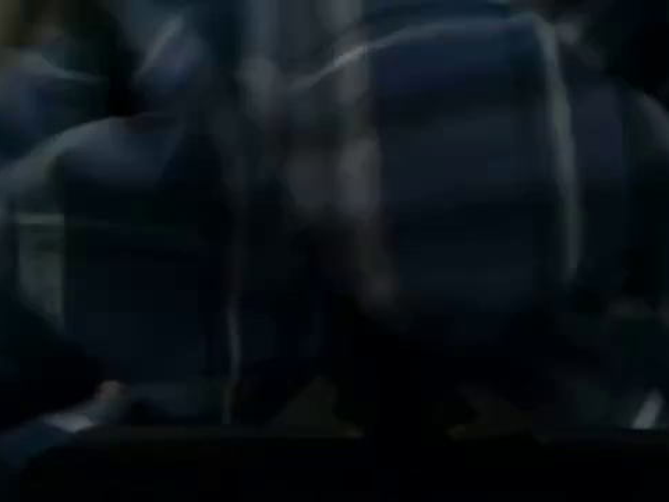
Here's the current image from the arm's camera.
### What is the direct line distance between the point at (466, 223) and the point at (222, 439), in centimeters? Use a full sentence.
Between the point at (466, 223) and the point at (222, 439), the distance is 6.9 cm.

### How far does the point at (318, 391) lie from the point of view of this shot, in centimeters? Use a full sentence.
As far as I can tell, the point at (318, 391) is 6.7 cm from the camera.

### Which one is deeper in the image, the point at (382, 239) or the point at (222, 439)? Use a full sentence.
Out of the point at (222, 439) and the point at (382, 239), the one further from the camera is the point at (382, 239).

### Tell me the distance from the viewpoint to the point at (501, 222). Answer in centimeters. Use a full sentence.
The image puts the point at (501, 222) at a depth of 9.0 cm.

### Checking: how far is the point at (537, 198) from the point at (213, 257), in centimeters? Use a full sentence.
The direct distance between the point at (537, 198) and the point at (213, 257) works out to 7.2 cm.

